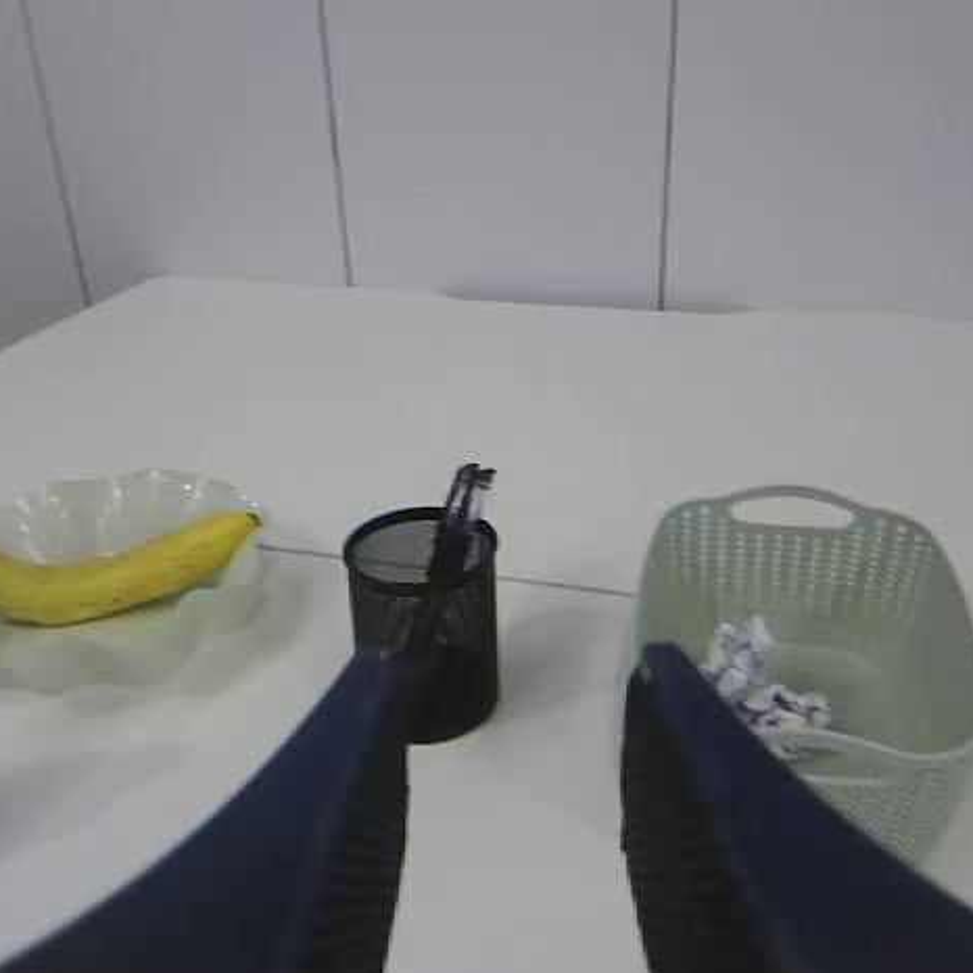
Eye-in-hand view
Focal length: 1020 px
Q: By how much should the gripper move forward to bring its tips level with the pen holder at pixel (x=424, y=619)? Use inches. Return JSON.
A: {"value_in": 13.3}
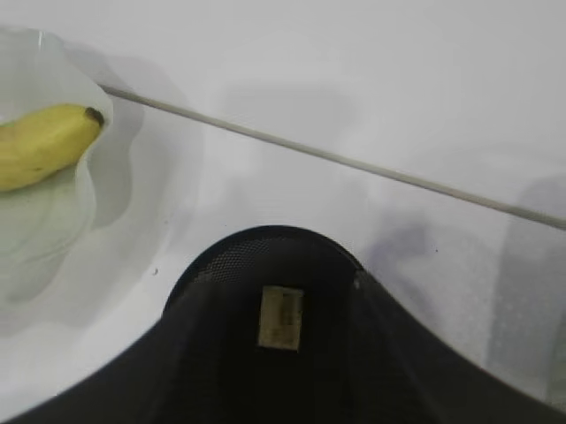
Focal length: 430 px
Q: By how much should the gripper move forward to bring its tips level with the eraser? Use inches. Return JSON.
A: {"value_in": 3.5}
